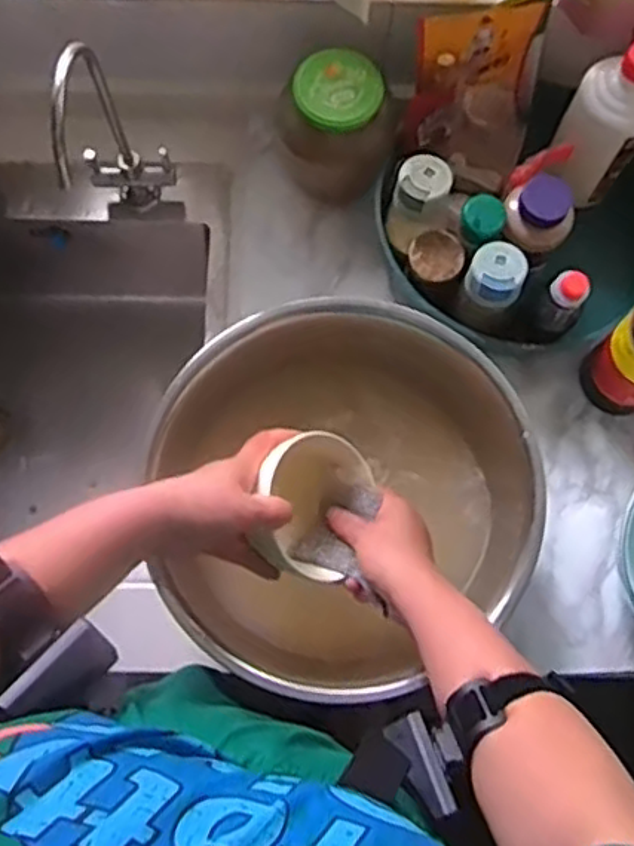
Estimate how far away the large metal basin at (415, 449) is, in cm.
73.2
